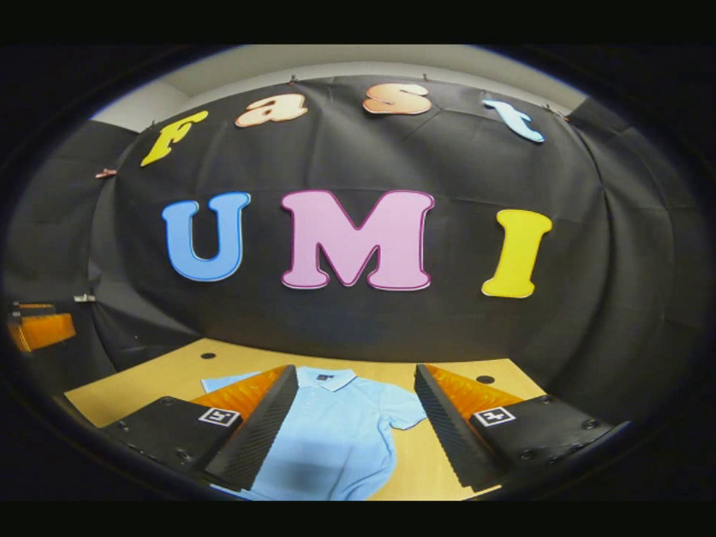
Is the point at column 293, row 356 or is the point at column 344, row 278 the farther one from the camera? -> the point at column 293, row 356
For this photo, is the point at column 518, row 277 or the point at column 460, row 365 closer to the camera? -> the point at column 518, row 277
Need the farther of the point at column 442, row 145 and the point at column 265, row 330 from the camera. -> the point at column 265, row 330
How far is the point at column 478, row 209 from me, looking through this camera? -> about 0.493 m
How far is the point at column 442, row 145 to the point at column 293, row 356? -> about 0.839 m
How far is it from the point at column 344, row 278 over to the point at column 460, row 365? -> about 0.516 m
